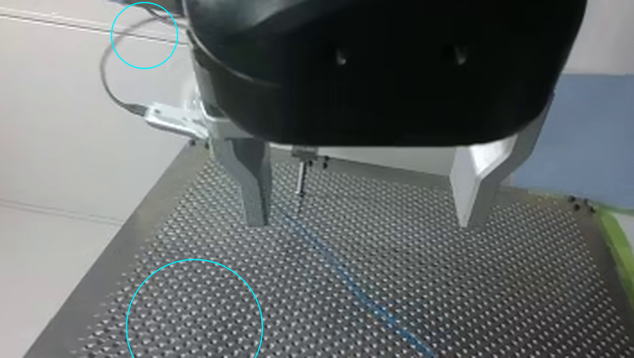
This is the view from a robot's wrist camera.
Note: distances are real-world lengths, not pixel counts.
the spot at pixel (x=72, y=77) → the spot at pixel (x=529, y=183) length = 1.31 metres
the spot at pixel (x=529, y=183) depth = 1.14 metres
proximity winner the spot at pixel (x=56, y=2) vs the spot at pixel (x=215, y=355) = the spot at pixel (x=215, y=355)
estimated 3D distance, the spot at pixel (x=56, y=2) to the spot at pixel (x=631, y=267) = 1.64 metres
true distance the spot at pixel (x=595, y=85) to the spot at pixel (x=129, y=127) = 1.33 metres
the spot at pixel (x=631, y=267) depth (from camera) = 0.91 metres
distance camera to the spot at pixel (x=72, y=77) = 1.63 metres
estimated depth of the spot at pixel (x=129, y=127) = 1.70 metres
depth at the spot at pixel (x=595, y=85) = 1.39 metres
